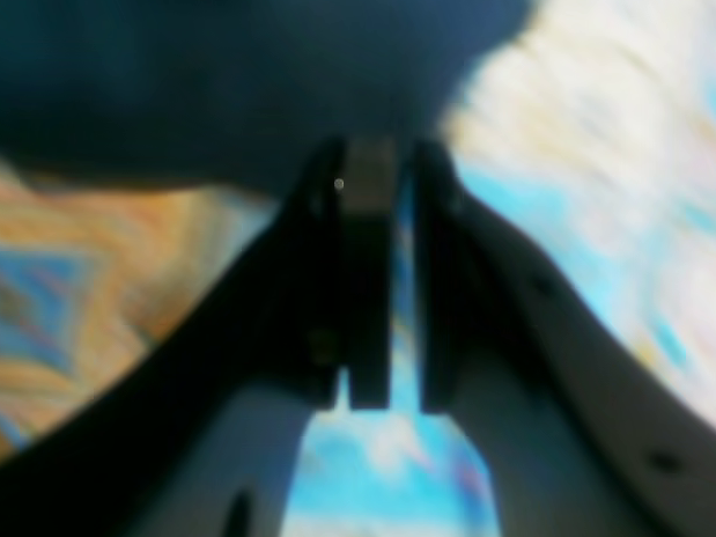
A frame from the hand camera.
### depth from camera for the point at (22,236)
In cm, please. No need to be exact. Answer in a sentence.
Along the camera's viewing axis, the point at (22,236) is 15 centimetres out.

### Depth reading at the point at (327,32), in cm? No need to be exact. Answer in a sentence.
The range from the camera to the point at (327,32) is 14 centimetres.

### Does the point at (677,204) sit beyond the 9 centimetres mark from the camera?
yes

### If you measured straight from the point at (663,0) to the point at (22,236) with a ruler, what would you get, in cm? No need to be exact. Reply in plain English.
Straight-line distance, the point at (663,0) to the point at (22,236): 16 centimetres.

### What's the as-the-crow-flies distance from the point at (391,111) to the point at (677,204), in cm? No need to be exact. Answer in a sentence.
distance from the point at (391,111) to the point at (677,204) is roughly 7 centimetres

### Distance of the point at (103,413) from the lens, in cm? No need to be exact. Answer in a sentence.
The camera sees the point at (103,413) at a depth of 6 centimetres.

